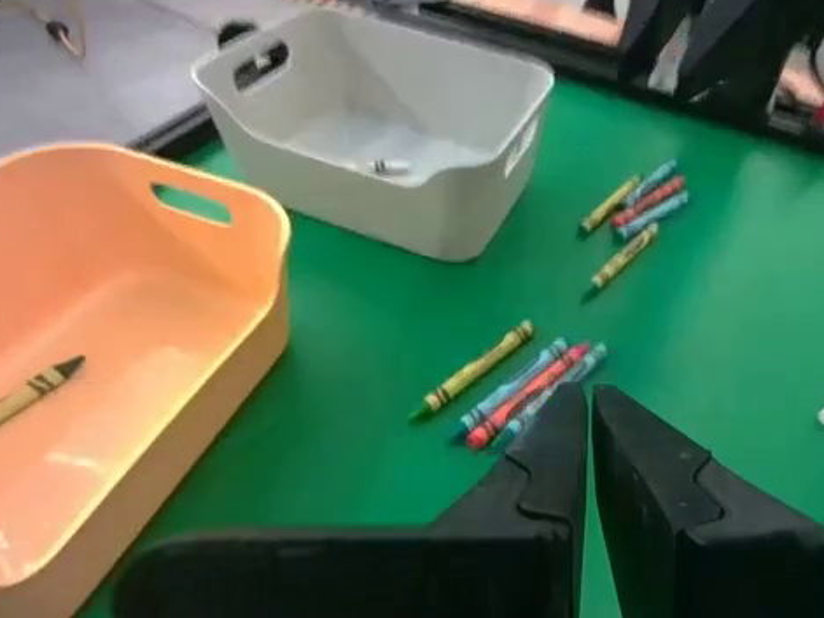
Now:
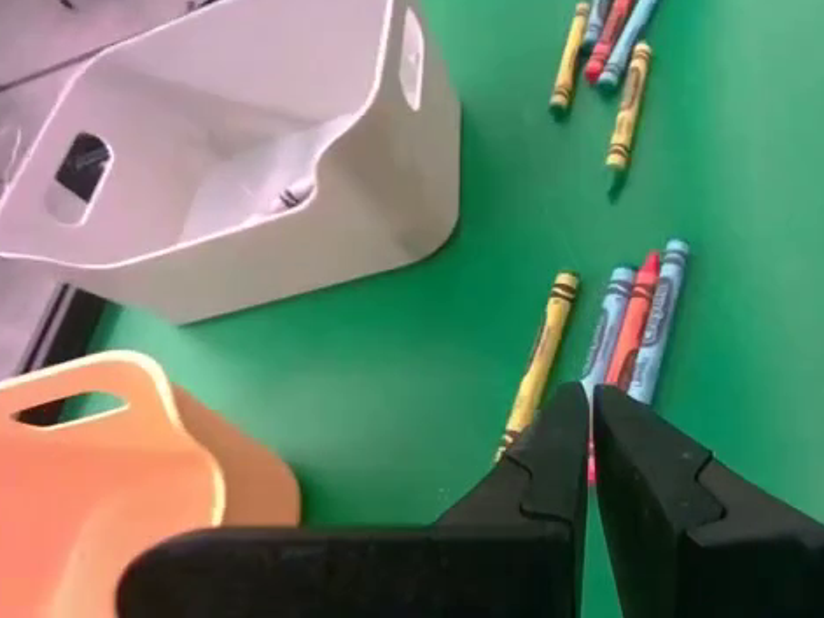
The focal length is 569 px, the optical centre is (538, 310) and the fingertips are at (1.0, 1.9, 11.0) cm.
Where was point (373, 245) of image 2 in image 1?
[426, 235]
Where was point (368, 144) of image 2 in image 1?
[471, 180]
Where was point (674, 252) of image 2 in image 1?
[598, 351]
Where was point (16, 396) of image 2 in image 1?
[161, 172]
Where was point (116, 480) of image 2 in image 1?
[162, 264]
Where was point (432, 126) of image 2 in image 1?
[504, 192]
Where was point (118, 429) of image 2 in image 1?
[207, 236]
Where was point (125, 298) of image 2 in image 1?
[244, 156]
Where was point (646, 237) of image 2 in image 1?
[588, 332]
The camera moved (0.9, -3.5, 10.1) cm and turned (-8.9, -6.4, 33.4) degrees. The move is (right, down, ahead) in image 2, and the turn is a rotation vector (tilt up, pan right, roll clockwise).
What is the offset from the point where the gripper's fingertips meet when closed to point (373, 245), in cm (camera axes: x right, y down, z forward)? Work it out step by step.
In image 1: (426, 235)
Lens distortion: small
Without the rotation = (426, 235) rotated by (8.9, 6.4, -33.4) degrees = (438, 207)
Parallax in x = 438 − 373 = 65 px
Pixels from centre = 438 − 538 = -100 px
Depth = (focal length × move right − pixels from centre × move ahead) ÷ parallax = (569 × 0.9 − (-100) × 10.1) ÷ 65 = (512.1 − (-1010)) ÷ 65 = 1522.1 ÷ 65 = 23.4 cm
Right of the camera = (x − centre x) × depth ÷ focal length = (373 − 538) × 23.4 ÷ 569 = -6.8 cm
Down from the camera = (y − centre y) × depth ÷ focal length = (245 − 310) × 23.4 ÷ 569 = -2.7 cm
Offset = (right, down, depth) − fingertips = (-6.8, -2.7, 23.4) − (1.0, 1.9, 11.0) = (-7.8, -4.6, 12.4) cm
Between the fingers? no
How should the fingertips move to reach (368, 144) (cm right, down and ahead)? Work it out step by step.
In image 1: (471, 180)
Lens distortion: small
Without the rotation = (471, 180) rotated by (8.9, 6.4, -33.4) degrees = (442, 133)
Parallax in x = 442 − 368 = 74 px
Pixels from centre = 442 − 538 = -96 px
Depth = (focal length × move right − pixels from centre × move ahead) ÷ parallax = (569 × 0.9 − (-96) × 10.1) ÷ 74 = (512.1 − (-969.6)) ÷ 74 = 1481.7 ÷ 74 = 20.0 cm
Right of the camera = (x − centre x) × depth ÷ focal length = (368 − 538) × 20.0 ÷ 569 = -6.0 cm
Down from the camera = (y − centre y) × depth ÷ focal length = (144 − 310) × 20.0 ÷ 569 = -5.8 cm
Offset = (right, down, depth) − fingertips = (-6.0, -5.8, 20.0) − (1.0, 1.9, 11.0) = (-7.0, -7.7, 9.0) cm
Between the fingers? no
